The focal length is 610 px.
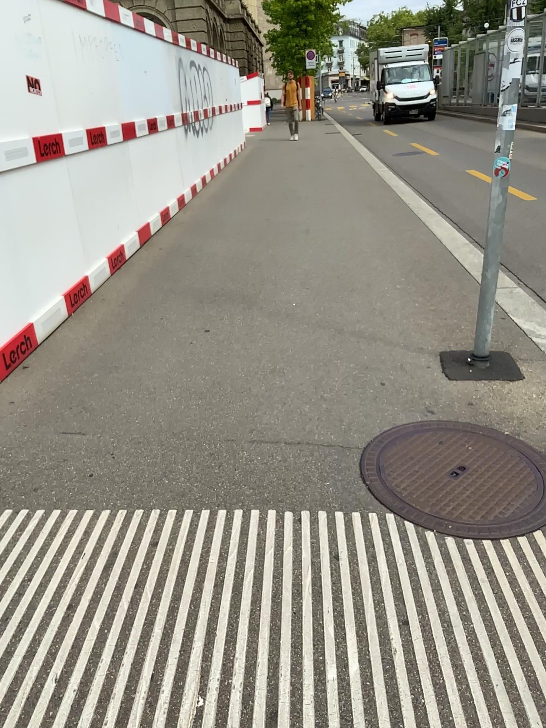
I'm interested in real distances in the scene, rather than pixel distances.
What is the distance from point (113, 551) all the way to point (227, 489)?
0.49 metres

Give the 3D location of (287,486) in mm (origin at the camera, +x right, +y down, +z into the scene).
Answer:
(50, 474, 2312)

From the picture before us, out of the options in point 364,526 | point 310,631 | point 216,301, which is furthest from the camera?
point 216,301

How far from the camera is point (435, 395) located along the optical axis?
2916 mm

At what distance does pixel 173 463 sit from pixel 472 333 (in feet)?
6.44

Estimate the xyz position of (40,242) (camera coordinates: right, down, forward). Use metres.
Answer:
(-1.44, -0.74, 3.73)

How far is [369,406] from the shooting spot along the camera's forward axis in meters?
2.84

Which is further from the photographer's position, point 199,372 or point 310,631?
point 199,372

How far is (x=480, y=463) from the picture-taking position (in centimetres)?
241

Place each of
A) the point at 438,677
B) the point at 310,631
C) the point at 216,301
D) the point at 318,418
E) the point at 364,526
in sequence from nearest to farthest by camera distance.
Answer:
the point at 438,677
the point at 310,631
the point at 364,526
the point at 318,418
the point at 216,301

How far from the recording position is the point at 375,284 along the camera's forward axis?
14.6 feet

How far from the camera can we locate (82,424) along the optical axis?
109 inches

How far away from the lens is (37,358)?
3457 mm

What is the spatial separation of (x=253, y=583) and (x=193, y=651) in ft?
0.95

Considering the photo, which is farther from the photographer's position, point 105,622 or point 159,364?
point 159,364

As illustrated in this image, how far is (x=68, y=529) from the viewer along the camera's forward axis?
82.8 inches

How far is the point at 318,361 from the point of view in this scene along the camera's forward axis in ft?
10.9

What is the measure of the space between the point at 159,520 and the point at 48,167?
2.72 metres

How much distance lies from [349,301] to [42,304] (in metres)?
1.99

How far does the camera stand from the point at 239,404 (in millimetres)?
2906

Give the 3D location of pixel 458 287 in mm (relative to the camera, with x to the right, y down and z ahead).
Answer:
(1313, -534, 4336)

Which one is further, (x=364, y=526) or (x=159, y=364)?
(x=159, y=364)

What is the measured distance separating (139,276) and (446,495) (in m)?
3.39
